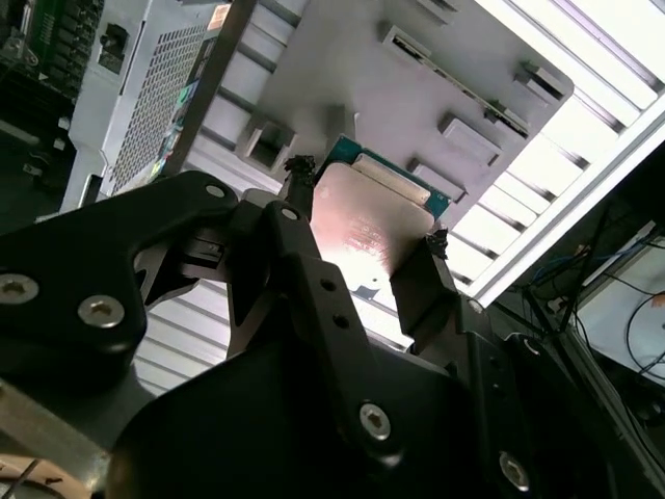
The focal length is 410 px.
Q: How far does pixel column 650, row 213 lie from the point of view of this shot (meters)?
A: Depth: 1.091 m.
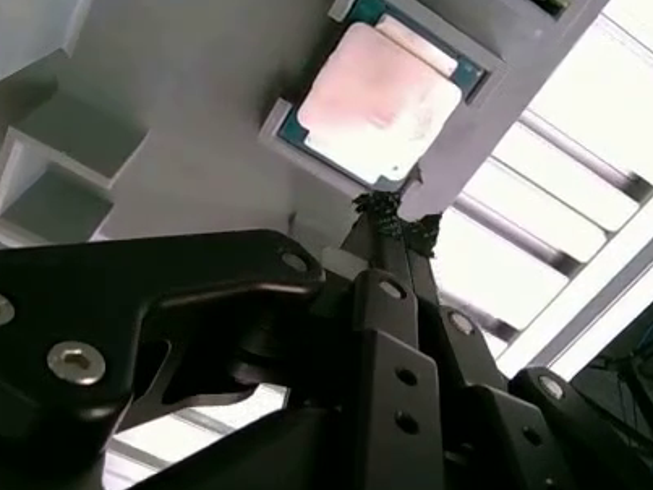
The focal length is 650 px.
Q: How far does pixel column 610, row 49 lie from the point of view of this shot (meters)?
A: Depth: 0.221 m.
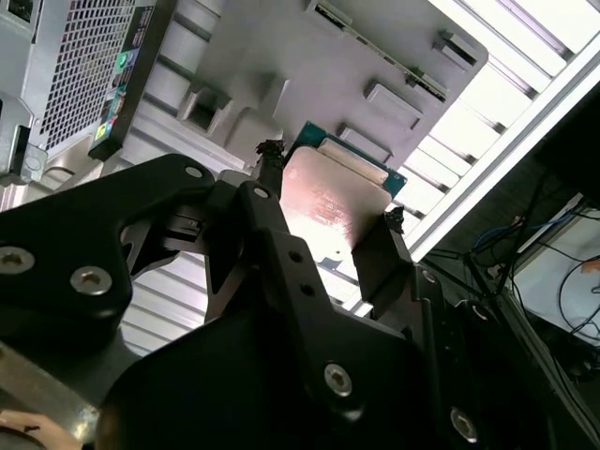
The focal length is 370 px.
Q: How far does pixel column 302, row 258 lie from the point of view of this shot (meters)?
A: Depth: 0.087 m.
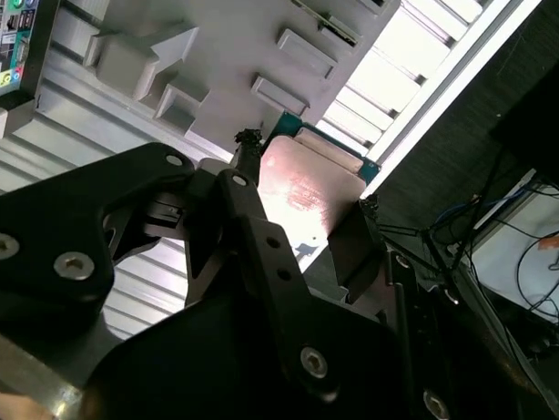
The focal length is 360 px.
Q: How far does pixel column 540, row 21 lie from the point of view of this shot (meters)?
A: Depth: 1.058 m.
